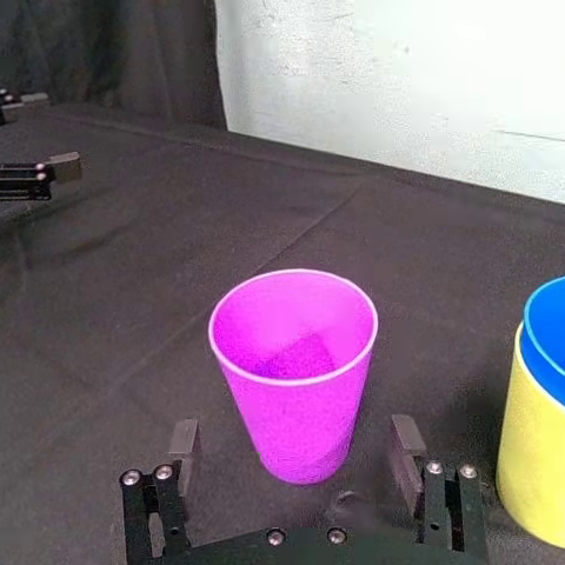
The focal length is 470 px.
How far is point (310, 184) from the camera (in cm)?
44.6
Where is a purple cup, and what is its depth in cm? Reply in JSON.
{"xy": [292, 332], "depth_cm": 21.7}
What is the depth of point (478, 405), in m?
0.23
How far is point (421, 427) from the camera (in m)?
0.23
